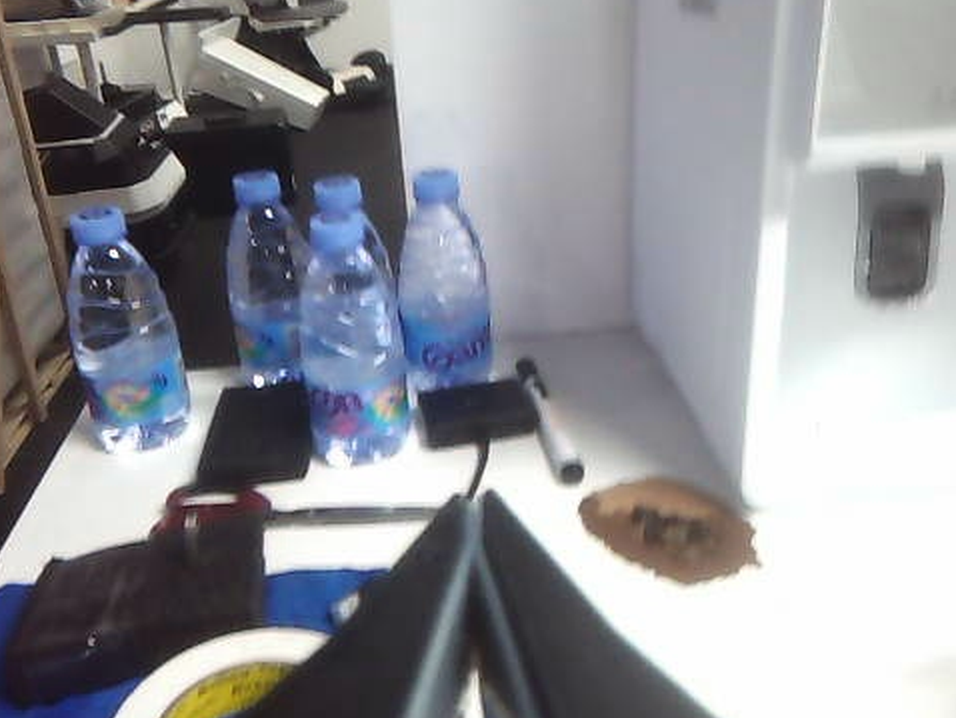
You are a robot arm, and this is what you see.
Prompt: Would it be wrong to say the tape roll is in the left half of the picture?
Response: no

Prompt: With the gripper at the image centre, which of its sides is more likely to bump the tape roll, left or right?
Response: left

